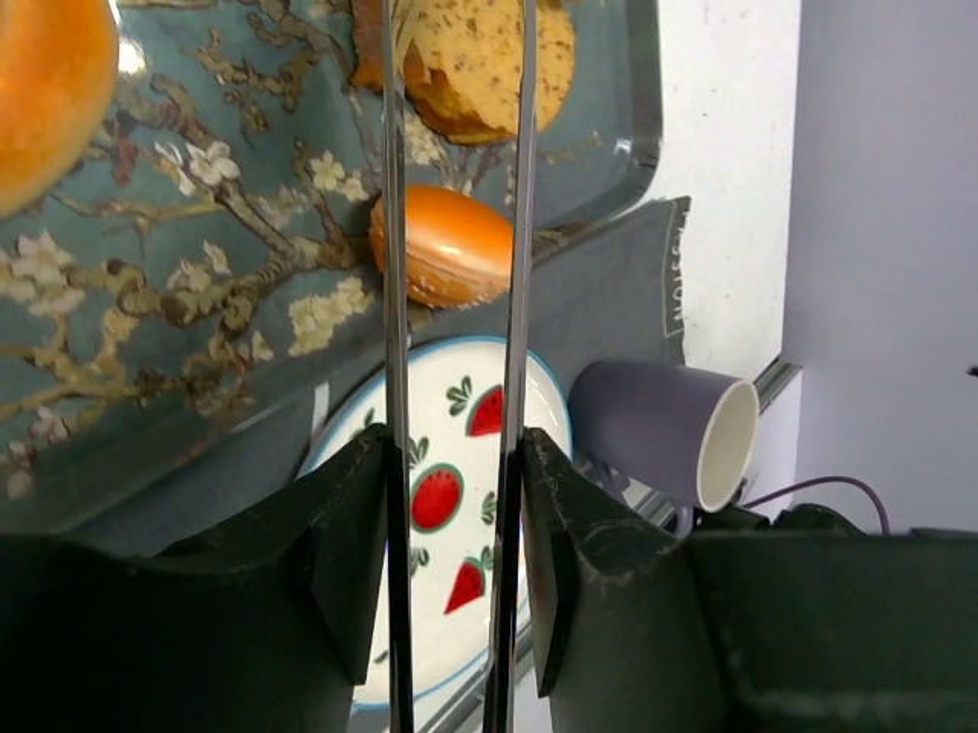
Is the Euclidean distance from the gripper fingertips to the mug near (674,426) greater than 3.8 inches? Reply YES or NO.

YES

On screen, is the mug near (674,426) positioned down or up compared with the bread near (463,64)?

down

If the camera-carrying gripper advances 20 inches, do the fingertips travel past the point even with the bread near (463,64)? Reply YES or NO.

YES

